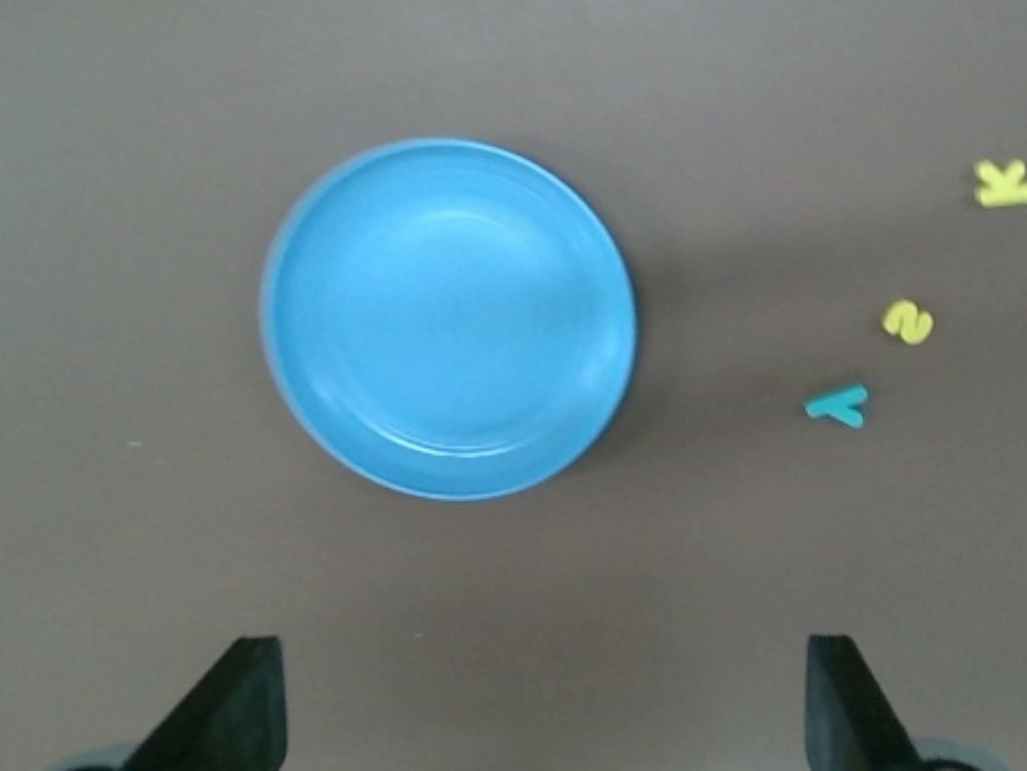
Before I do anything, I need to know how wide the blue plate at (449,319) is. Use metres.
~0.200 m
